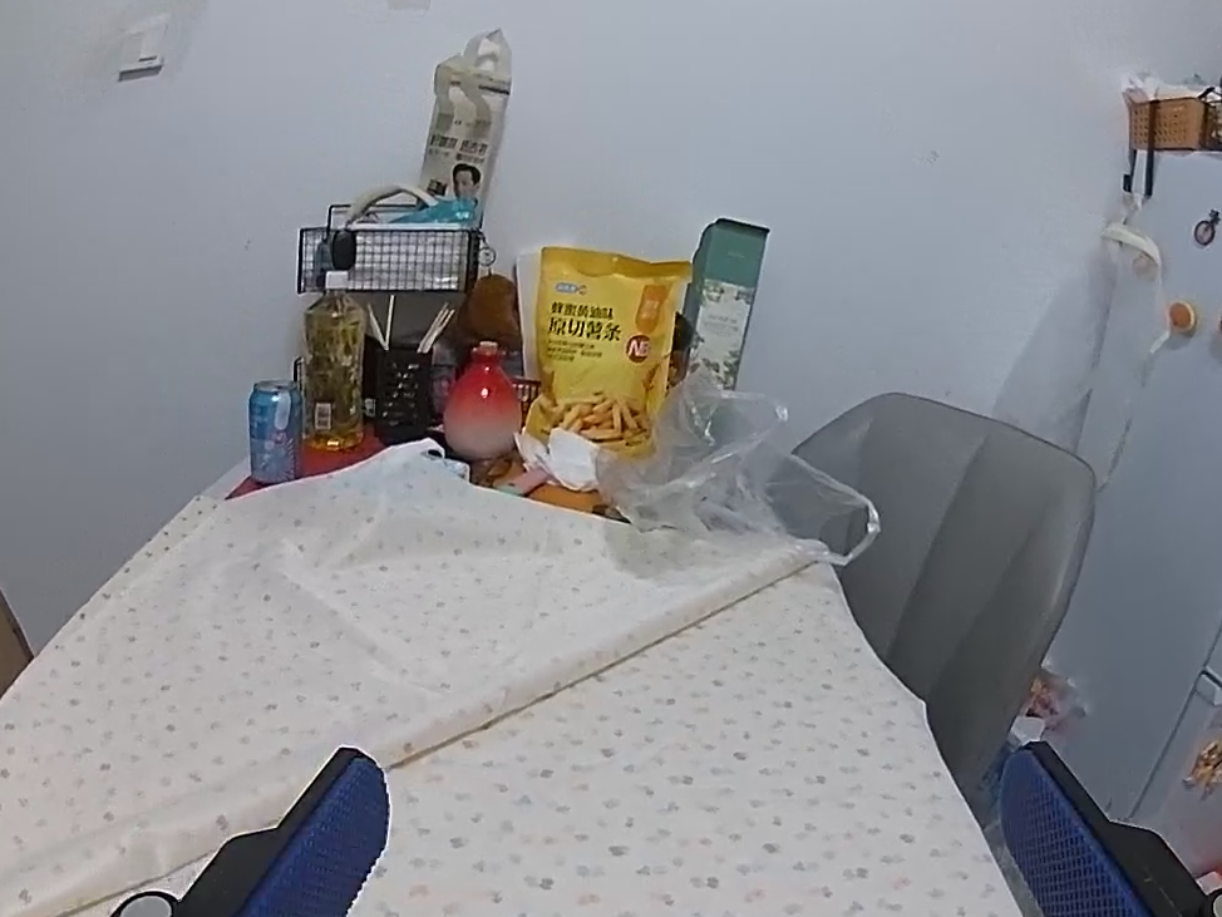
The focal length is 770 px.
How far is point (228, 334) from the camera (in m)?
1.085
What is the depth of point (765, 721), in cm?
54.2
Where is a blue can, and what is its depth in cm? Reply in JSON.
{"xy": [275, 399], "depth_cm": 76.2}
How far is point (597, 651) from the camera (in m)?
0.569
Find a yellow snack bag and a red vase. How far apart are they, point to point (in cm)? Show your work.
Yellow snack bag: pixel (602, 325), depth ≈ 97.7 cm
Red vase: pixel (484, 415), depth ≈ 94.4 cm
Gap in the image plane ≈ 19.0 cm
Depth gap = 97.7 − 94.4 = 3.3 cm
Total distance = √(gap in the image plane² + depth gap²) = √(19.0² + 3.3²) = 19.3 cm
